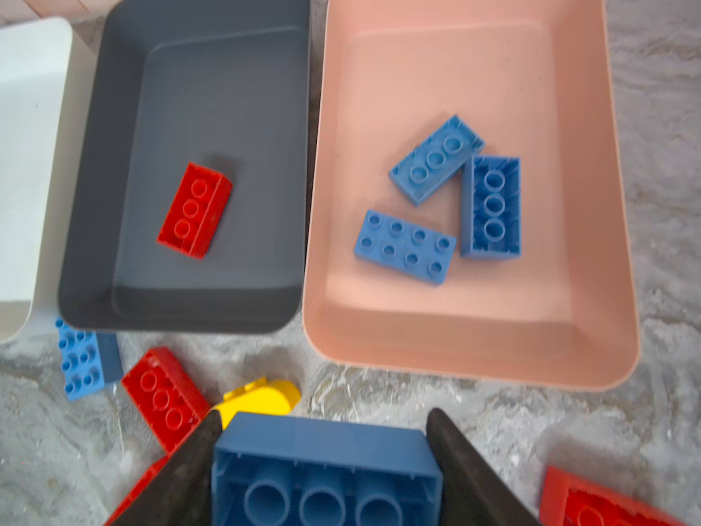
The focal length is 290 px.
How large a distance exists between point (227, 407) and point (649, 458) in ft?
0.87

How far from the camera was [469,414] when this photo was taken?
209mm

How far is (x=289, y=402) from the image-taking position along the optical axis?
0.19 m

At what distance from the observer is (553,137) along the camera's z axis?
9.26 inches

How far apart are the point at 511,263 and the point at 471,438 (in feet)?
0.38

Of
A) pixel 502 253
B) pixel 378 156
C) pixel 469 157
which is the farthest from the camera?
pixel 378 156

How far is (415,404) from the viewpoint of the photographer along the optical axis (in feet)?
0.69

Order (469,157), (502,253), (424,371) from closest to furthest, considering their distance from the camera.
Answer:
(424,371), (502,253), (469,157)

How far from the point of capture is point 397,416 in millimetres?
210

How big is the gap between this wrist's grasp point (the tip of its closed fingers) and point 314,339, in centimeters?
9.1

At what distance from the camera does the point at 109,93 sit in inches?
9.29

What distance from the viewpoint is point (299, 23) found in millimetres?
257

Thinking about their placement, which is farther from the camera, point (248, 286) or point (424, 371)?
point (248, 286)

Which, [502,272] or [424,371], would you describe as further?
[502,272]

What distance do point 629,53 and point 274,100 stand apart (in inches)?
11.09

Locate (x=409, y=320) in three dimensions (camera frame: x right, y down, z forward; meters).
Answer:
(0.041, 0.039, 0.219)

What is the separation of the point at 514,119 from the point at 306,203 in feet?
0.57

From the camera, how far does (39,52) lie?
10.15 inches

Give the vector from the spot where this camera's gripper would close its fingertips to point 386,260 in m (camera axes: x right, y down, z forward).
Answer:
(0.033, -0.050, 0.111)

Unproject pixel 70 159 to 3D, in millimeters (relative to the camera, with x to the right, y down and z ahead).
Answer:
(-239, -83, 227)

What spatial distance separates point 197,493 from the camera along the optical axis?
0.231ft

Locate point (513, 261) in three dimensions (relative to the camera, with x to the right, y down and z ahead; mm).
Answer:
(115, -2, 222)

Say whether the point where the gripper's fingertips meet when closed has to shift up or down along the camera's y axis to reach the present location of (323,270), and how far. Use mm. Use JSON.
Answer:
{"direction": "up", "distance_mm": 44}

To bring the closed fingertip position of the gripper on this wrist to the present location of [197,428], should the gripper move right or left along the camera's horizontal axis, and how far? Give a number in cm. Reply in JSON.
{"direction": "left", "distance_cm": 3.4}

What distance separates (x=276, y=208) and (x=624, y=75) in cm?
28.4

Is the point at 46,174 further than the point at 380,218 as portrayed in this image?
Yes

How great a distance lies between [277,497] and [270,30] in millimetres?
327
